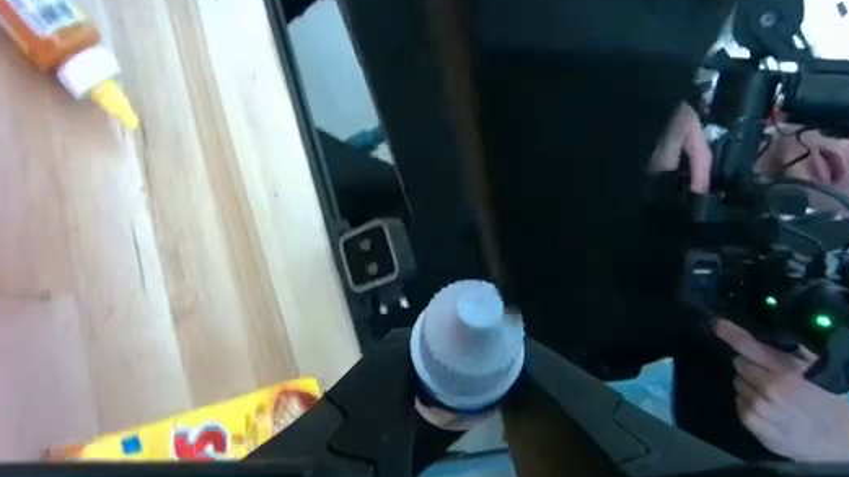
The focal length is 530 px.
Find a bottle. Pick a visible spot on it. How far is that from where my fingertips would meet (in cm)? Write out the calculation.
Where the fingertips would meet: at (457, 353), depth ≈ 11.0 cm
Bottle: at (39, 17), depth ≈ 24.9 cm
Ahead = object depth - fingertip depth = 24.9 - 11.0 = 13.9 cm
Right of the fingertips ≈ -18.6 cm
Down from the fingertips ≈ -13.6 cm
Straight-line distance = sqrt(ahead^2 + right^2 + down^2) = sqrt(13.9^2 + (-18.6)^2 + (-13.6)^2) = 26.9 cm
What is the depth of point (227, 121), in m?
0.365
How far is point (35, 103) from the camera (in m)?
0.263
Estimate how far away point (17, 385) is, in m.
0.219
